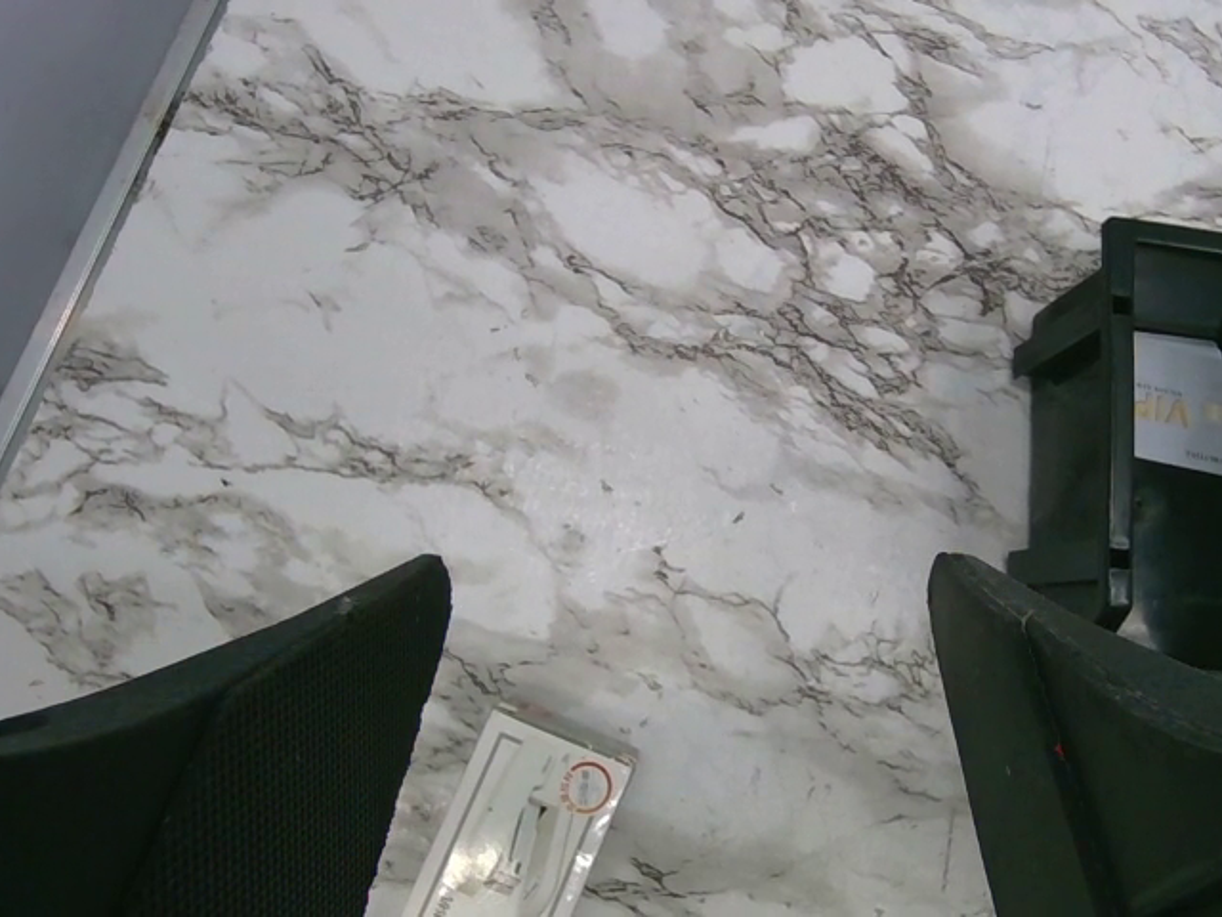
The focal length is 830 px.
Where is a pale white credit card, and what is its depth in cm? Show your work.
Position in the image: (1184, 377)
Opposite edges: (1186, 339), (1186, 467)
Size in the image = 467 - 339 = 128 px
True size: about 5.9 cm
Distance = focal length * true size / size in the image = 830 * 5.9 / 128 = 38.3 cm
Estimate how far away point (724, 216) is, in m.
0.363
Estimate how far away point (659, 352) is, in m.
0.349
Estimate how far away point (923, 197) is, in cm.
37.5
